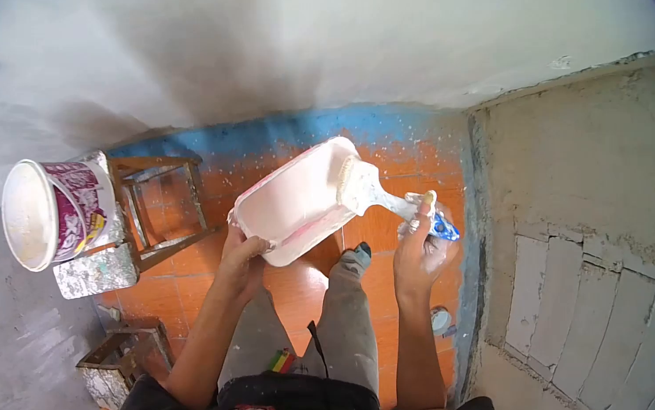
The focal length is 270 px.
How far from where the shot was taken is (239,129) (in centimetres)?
114.9

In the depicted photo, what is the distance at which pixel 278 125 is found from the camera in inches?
46.33

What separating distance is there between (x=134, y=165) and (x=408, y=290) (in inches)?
28.48

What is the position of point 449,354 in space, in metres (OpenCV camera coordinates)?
(0.795, 0.913, 1.397)

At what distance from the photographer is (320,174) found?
425mm

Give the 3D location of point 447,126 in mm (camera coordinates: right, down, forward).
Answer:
(625, -414, 1270)

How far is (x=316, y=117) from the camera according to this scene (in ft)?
3.889

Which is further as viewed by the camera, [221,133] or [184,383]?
[221,133]

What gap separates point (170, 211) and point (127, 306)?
0.617 metres

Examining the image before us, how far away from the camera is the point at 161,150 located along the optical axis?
1128 mm

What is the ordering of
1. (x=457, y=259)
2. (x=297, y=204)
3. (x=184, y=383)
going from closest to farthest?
(x=184, y=383) < (x=297, y=204) < (x=457, y=259)

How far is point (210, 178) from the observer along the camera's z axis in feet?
3.585

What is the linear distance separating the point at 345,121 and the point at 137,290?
133.7cm

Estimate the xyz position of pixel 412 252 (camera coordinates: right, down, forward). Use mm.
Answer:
(93, 51, 284)

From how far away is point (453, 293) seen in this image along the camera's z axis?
134.0 cm

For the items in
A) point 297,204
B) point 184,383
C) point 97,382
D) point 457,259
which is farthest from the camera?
point 457,259

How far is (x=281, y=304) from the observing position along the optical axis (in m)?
1.251

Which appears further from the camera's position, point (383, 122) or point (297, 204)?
point (383, 122)

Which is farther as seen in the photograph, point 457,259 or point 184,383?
point 457,259

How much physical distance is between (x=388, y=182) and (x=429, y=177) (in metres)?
0.229

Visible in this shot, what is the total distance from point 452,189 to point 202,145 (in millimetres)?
1235

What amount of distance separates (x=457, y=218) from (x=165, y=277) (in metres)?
1.516

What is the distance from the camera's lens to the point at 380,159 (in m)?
1.234
